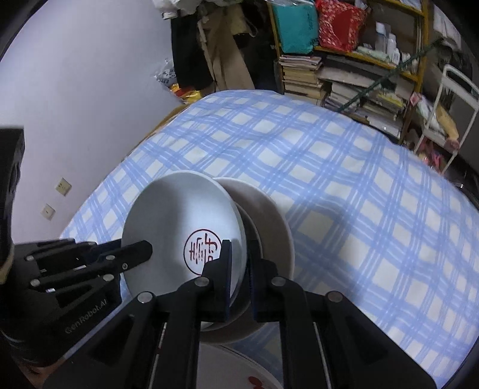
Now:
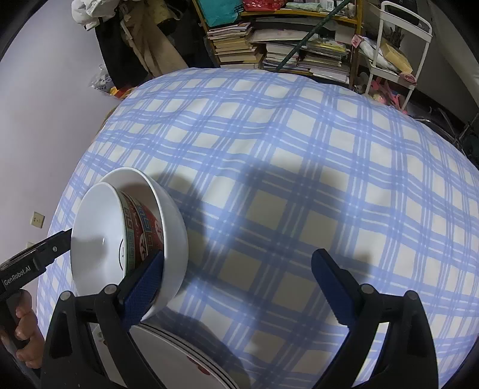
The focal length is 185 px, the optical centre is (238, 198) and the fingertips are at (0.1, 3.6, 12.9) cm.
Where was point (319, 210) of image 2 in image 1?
[389, 258]
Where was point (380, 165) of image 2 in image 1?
[431, 228]
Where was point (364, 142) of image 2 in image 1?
[423, 207]
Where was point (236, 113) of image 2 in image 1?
[331, 156]
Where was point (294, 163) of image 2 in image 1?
[377, 215]
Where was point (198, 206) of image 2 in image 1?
[295, 236]
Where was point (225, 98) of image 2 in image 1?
[318, 136]
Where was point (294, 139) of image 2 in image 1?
[377, 194]
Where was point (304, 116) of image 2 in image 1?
[385, 175]
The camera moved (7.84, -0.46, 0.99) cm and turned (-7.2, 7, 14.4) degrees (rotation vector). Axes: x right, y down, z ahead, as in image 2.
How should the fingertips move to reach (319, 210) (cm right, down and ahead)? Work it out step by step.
Same point in image 1: (389, 258)
Lens distortion: too large to triangulate
Depth by eye ≈ 15.2 cm
Right of the camera ≈ 7.1 cm
Down from the camera ≈ 1.0 cm
From the fingertips = (right, down, depth) − fingertips = (7.1, 1.0, 15.2) − (0.1, 3.6, 12.9) = (7.0, -2.6, 2.3) cm
Between the fingers? no
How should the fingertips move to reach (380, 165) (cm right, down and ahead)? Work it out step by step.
Same point in image 1: (431, 228)
Lens distortion: too large to triangulate
Depth by eye ≈ 15.4 cm
Right of the camera ≈ 15.3 cm
Down from the camera ≈ -3.6 cm
From the fingertips = (right, down, depth) − fingertips = (15.3, -3.6, 15.4) − (0.1, 3.6, 12.9) = (15.2, -7.2, 2.5) cm
Between the fingers? no
